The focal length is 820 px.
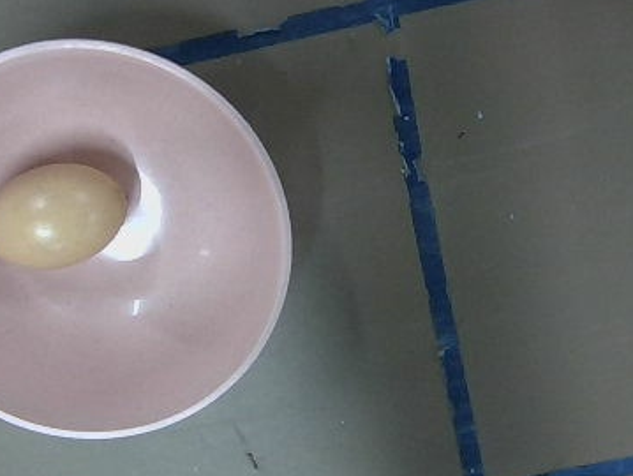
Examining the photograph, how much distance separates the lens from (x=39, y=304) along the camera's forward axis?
35.1 centimetres

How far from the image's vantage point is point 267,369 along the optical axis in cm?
38.3

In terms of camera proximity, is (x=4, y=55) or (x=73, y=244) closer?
(x=4, y=55)

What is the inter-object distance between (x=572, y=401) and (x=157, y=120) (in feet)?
0.764

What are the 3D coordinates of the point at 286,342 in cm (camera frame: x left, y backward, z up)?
(1.4, -38.1, -4.9)

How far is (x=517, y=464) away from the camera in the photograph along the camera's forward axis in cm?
40.3

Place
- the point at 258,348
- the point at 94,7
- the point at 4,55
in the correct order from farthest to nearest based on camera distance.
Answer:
the point at 94,7 → the point at 258,348 → the point at 4,55

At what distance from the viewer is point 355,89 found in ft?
1.159

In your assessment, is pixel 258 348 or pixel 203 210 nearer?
pixel 258 348

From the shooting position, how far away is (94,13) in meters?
0.337

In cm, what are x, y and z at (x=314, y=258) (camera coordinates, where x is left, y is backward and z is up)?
(0.1, -37.1, -0.9)

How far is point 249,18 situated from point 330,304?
13.3 cm

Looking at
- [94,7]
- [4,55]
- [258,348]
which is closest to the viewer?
[4,55]

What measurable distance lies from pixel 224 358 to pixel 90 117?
0.375 feet

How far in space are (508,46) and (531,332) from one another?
13.1cm

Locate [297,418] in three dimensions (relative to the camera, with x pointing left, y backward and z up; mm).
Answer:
(9, -390, -85)

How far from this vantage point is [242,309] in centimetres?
32.6

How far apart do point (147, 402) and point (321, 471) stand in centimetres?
11.1

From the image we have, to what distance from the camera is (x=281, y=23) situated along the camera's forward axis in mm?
344

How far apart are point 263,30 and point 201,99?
0.065 meters

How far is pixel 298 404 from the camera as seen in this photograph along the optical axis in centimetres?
38.8

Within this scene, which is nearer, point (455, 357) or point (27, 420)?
point (27, 420)

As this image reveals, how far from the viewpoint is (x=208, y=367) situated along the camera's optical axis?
326mm
